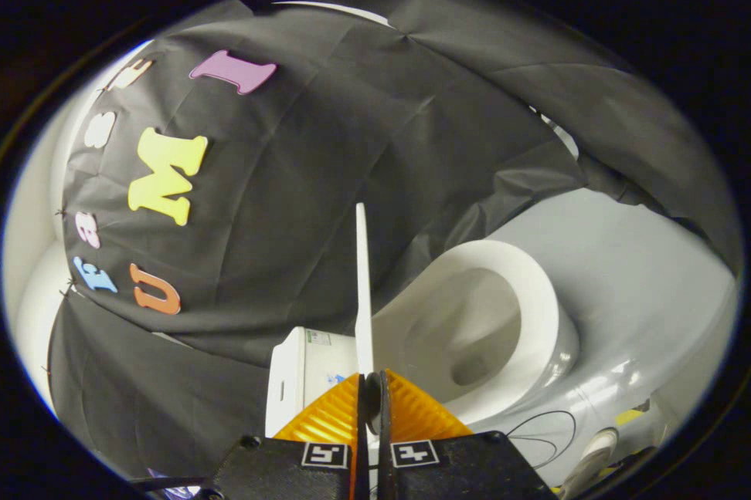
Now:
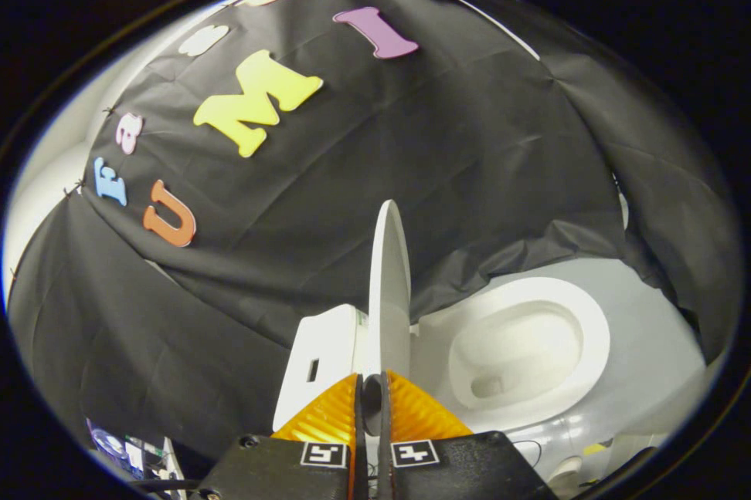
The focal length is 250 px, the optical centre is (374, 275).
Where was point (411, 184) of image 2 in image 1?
[334, 194]
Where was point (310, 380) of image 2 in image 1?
[281, 399]
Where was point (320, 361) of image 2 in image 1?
[285, 382]
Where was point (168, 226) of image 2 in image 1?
[157, 300]
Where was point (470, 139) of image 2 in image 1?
[366, 129]
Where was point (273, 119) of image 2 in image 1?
[187, 185]
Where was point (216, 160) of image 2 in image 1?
[165, 235]
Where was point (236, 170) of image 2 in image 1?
[184, 238]
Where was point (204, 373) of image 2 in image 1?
[237, 417]
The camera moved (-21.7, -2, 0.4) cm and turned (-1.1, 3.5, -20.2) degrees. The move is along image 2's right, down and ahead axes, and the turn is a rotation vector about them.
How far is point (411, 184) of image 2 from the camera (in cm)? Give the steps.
Match in image 1: (334, 194)
Lens distortion: too large to triangulate
Depth by eye ≈ 87.4 cm
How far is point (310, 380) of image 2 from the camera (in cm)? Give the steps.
Match in image 1: (281, 399)
Lens distortion: too large to triangulate
Depth by eye ≈ 47.2 cm
